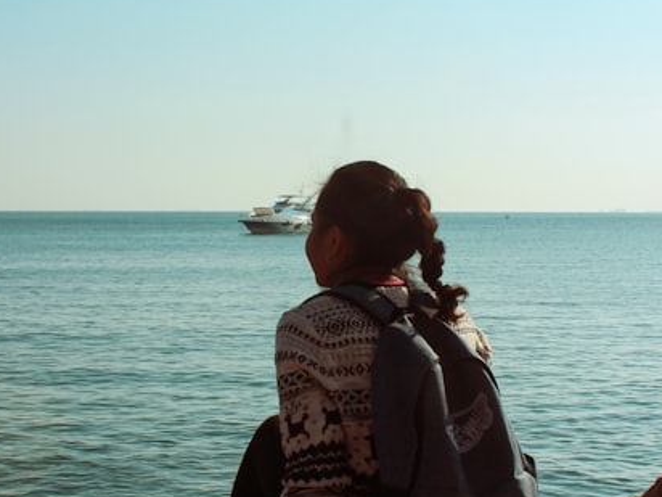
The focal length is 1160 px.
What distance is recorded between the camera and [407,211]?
3746mm

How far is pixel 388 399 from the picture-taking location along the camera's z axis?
11.5 feet

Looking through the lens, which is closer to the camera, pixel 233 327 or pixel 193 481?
pixel 193 481

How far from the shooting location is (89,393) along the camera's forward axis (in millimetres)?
16680

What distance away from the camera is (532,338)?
24.2 meters

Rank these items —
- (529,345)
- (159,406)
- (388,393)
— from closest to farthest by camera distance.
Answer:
(388,393)
(159,406)
(529,345)

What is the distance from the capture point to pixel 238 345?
2330cm

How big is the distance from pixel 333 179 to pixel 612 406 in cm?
1201

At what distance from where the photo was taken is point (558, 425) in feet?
44.7

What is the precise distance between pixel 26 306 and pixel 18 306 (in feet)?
0.78

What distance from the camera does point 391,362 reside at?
3.51 metres

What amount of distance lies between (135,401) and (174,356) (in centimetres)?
554

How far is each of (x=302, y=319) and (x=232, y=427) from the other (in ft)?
34.2

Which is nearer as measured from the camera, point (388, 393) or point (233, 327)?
point (388, 393)

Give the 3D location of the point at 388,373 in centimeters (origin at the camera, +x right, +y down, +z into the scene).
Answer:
(17, 38, 351)

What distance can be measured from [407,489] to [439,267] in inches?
28.9

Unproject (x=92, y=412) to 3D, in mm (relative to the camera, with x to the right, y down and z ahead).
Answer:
(-3084, 2115, 14949)

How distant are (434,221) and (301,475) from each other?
92 cm

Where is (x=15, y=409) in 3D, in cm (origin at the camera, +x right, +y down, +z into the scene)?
(-420, 214, 1537)

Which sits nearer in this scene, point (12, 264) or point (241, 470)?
point (241, 470)

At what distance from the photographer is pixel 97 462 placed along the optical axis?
11.8 metres

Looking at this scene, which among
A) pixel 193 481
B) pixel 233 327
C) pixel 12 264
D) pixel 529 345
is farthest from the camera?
pixel 12 264

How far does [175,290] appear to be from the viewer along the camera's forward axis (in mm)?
42327
